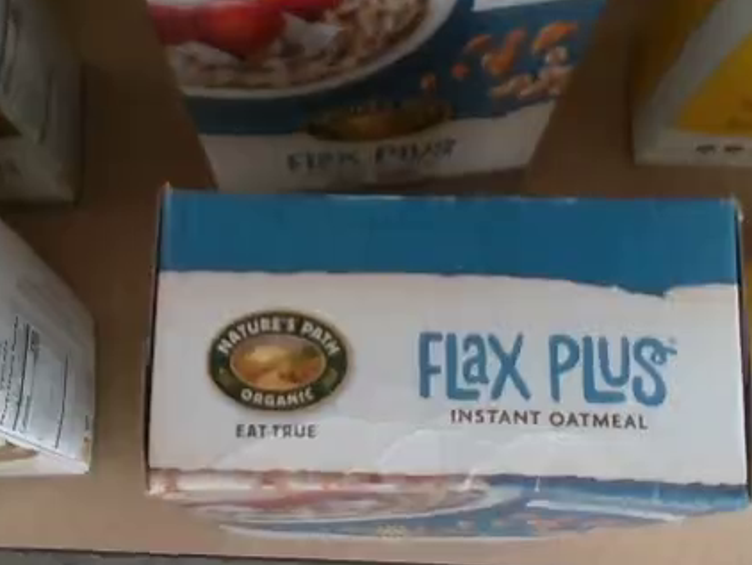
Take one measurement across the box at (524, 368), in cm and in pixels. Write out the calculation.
Actual size ~ 12.2 cm
Opposite edges: (153, 363), (744, 371)
Size in pixels = sqrt((744 - 153)**2 + (371 - 363)**2) = 591 px
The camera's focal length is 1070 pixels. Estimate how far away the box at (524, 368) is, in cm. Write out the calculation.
Depth = focal length * actual size / size in pixels = 1070 * 12.2 / 591 = 22.1 cm
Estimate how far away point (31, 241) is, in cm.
44.2
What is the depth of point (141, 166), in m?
0.447
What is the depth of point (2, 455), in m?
0.336
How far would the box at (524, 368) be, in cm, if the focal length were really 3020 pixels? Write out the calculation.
Depth = focal length * actual size / size in pixels = 3020 * 12.2 / 591 = 62.3 cm
